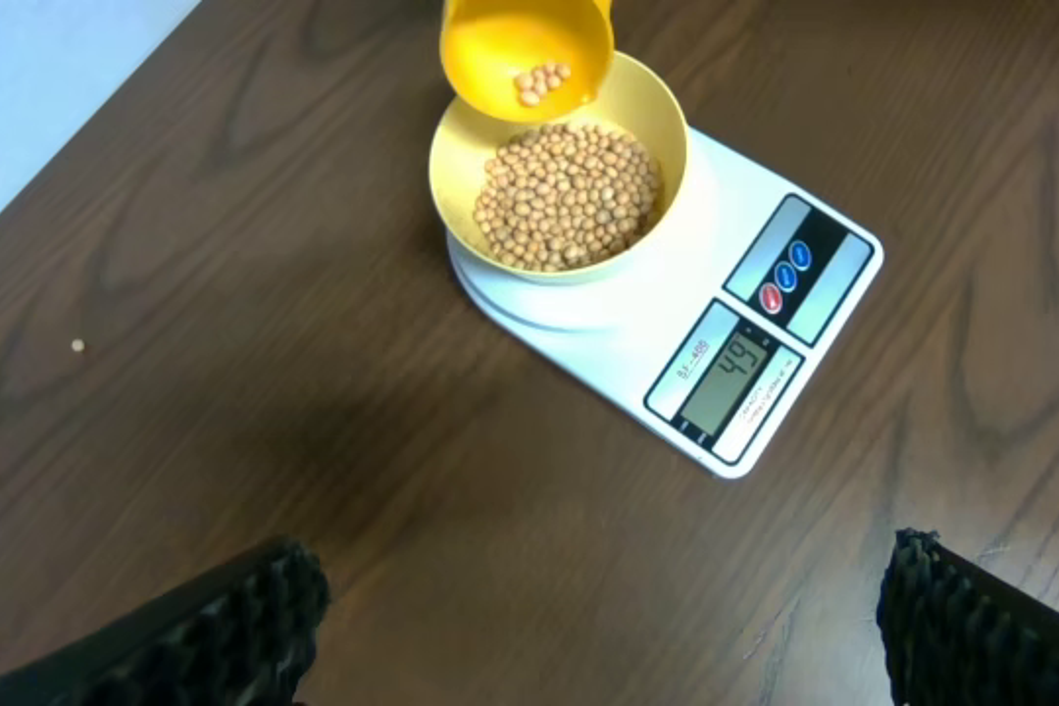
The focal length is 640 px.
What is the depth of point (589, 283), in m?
0.30
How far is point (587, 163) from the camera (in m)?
0.33
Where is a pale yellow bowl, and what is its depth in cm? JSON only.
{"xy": [634, 106], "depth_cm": 31.4}
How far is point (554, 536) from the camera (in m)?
0.32
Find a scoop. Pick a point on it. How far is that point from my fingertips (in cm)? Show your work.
Where the fingertips would meet: pixel (601, 580), depth ≈ 9.5 cm
Scoop: pixel (504, 36), depth ≈ 24.0 cm
Ahead = object depth − fingertip depth = 24.0 − 9.5 = 14.5 cm
Right of the fingertips ≈ -3.8 cm
Down from the fingertips ≈ -15.4 cm
Total distance = √(ahead² + right² + down²) = √(14.5² + (-3.8)² + (-15.4)²) = 21.5 cm
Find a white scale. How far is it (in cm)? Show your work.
Location: (695, 336)
Edge pixels: (581, 380), (734, 151)
Size in the image = √((734 − 581)² + (380 − 151)²) = 275 px
True size ≈ 15.0 cm
Distance from the camera = focal length × true size ÷ size in the image = 640 × 15.0 ÷ 275 = 34.9 cm
